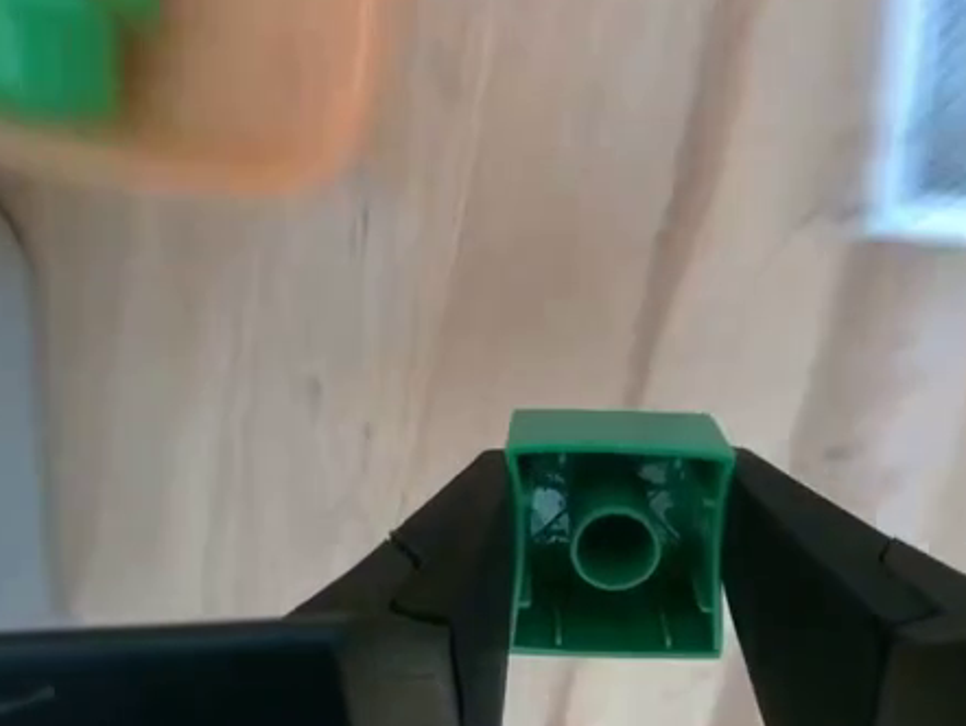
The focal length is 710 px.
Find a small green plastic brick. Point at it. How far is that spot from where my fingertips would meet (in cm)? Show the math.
Where the fingertips would meet: pixel (615, 475), depth ≈ 11.0 cm
Small green plastic brick: pixel (31, 51), depth ≈ 12.5 cm
Forward = object depth - fingertip depth = 12.5 - 11.0 = 1.5 cm
Right of the fingertips ≈ -10.2 cm
Down from the fingertips ≈ -7.2 cm
Distance = √(forward² + right² + down²) = √(1.5² + (-10.2)² + (-7.2)²) = 12.6 cm
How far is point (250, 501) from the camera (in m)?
0.169
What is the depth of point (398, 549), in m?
0.073
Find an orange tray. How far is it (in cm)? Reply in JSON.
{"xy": [254, 62], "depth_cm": 14.9}
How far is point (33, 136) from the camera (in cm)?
14.8
